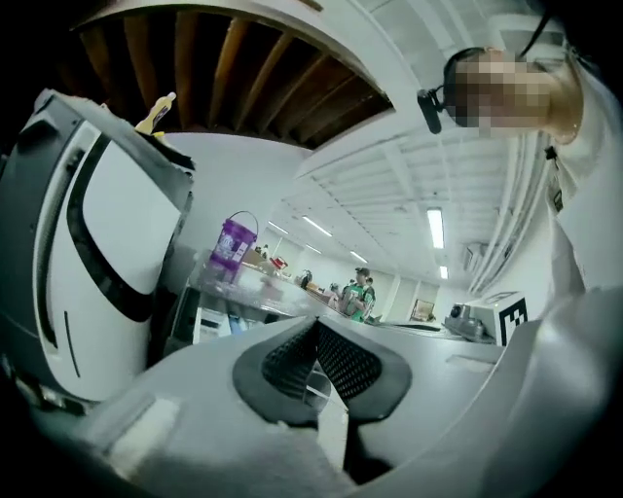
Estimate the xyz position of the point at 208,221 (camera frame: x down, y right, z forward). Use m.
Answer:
(-0.251, -1.098, 1.347)

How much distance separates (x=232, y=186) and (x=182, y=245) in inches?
31.76

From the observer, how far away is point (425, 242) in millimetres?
2580

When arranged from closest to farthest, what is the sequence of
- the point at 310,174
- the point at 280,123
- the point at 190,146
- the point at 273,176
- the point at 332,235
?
the point at 190,146 → the point at 280,123 → the point at 273,176 → the point at 310,174 → the point at 332,235

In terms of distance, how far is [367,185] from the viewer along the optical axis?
2.238 m

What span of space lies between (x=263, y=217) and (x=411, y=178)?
199.1 centimetres

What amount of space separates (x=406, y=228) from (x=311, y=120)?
260.1 centimetres

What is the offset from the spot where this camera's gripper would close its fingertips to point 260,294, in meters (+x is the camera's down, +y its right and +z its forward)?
(0.090, -0.162, 0.292)

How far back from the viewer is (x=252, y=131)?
4.409 ft

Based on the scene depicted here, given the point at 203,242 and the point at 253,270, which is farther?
the point at 203,242

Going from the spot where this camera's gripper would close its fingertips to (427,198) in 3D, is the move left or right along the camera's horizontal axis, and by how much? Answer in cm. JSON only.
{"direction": "right", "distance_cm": 168.7}

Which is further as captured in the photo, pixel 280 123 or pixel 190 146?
pixel 280 123

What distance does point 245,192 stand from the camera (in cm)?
153.0

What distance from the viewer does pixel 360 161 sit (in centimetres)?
186.1

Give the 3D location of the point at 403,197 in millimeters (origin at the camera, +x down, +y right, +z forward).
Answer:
(-755, 1435, 2079)

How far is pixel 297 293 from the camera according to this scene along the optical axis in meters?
0.689

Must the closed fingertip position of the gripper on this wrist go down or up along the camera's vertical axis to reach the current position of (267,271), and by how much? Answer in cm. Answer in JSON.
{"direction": "down", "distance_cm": 14.3}

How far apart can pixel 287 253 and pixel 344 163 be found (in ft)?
12.656

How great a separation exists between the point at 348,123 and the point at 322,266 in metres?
4.521

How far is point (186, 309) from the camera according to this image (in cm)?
21.5

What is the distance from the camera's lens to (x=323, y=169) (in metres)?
2.006

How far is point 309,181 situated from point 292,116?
1.593 meters

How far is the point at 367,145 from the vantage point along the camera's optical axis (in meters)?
1.335

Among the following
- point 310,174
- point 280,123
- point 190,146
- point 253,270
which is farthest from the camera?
point 310,174

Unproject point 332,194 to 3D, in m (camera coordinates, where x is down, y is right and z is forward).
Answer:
(-1.059, 0.392, 2.934)

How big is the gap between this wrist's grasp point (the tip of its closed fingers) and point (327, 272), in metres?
5.139

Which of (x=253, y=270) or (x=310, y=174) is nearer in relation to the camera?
(x=253, y=270)
